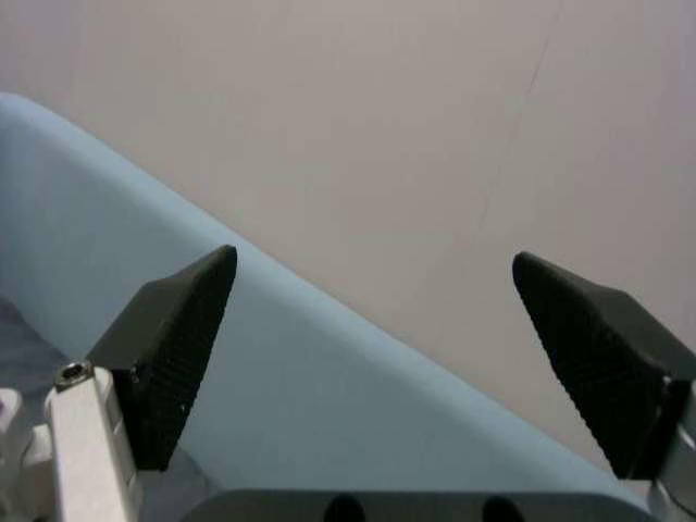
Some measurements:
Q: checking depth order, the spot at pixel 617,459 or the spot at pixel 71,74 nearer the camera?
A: spot at pixel 617,459
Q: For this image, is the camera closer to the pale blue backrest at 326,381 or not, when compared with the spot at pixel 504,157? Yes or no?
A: yes
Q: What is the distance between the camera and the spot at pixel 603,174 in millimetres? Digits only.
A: 418
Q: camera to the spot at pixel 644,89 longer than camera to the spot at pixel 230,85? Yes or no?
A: no
